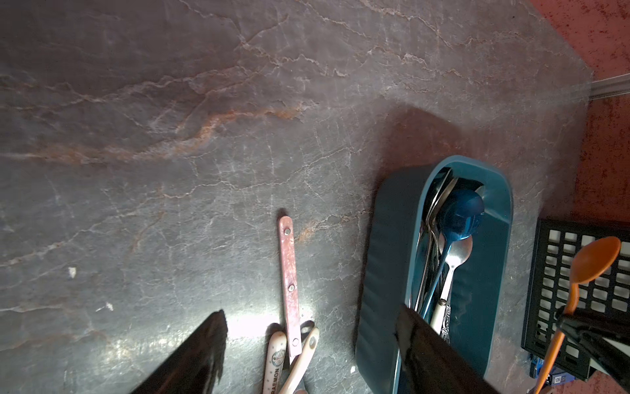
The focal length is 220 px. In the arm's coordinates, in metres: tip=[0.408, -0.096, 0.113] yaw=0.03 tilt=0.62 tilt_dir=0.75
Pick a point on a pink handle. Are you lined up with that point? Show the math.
Pink handle: pixel (289, 273)
Where the gripper would land if lowered vertically: (255, 252)
Error right in the image ≈ 0.026 m
Error up in the image ≈ -0.018 m
Image right, in the arm's axes = (cos(yaw), sin(yaw)) = (cos(0.03), sin(0.03)) = (1.000, 0.030)
Image up, in the arm's axes = (-sin(yaw), cos(yaw)) = (-0.030, 1.000)
Move = error right * image right + error up * image up = 0.026 * (1.000, 0.030) + (-0.018) * (-0.030, 1.000) = (0.027, -0.017) m
Goal = tip + move = (0.408, -0.096) + (0.027, -0.017) = (0.435, -0.113) m
Length of the move = sqrt(0.027^2 + (-0.017)^2) = 0.032 m
Lined up (within 0.02 m)? 0.032 >= 0.02, so no
